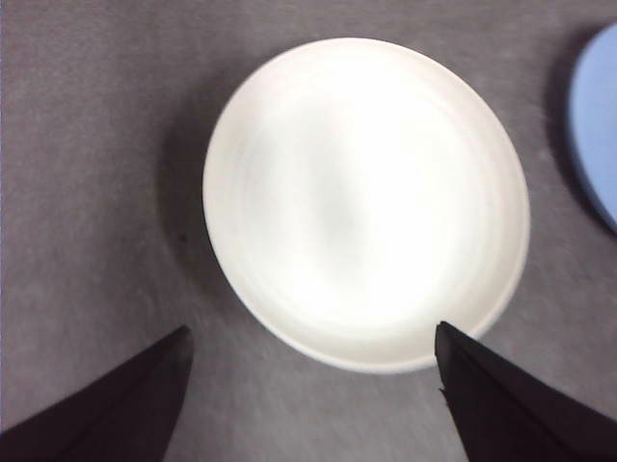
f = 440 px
What up/down adjustment of the end effector, in its own frame, centers it on the blue plate seen at (592, 108), in inches?
In the gripper frame, the vertical correction needed to align with the blue plate seen at (592, 108) is 1.7 inches up.
Does the blue plate seen at (592, 108) appear on the left or right relative to the tool tip?
Relative to my fingers, the blue plate seen at (592, 108) is on my right.
How much reach is still needed along the approach axis to get level with the blue plate seen at (592, 108), in inches?
Counting only the direction the gripper points, the blue plate seen at (592, 108) is ahead of the jaw tips by 9.5 inches.
What advance is still needed to bring the fingertips level with the white plate seen at (367, 202), in inches?
Counting only the direction the gripper points, the white plate seen at (367, 202) is ahead of the jaw tips by 6.8 inches.
Compute the lateral displacement of the white plate seen at (367, 202) from the center of the fingertips. Measure in inches.
Measured left/right from the fingertips, the white plate seen at (367, 202) sits 1.3 inches to the right.
